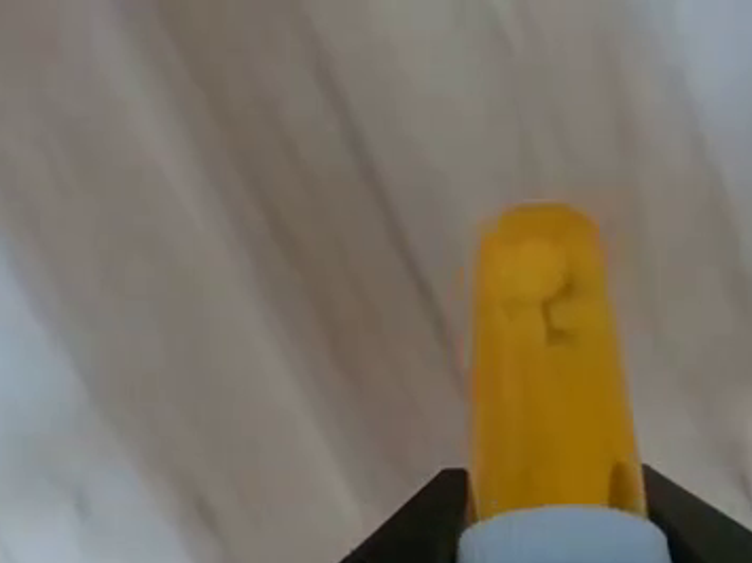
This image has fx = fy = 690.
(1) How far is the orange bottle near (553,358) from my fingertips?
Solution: 28 mm.
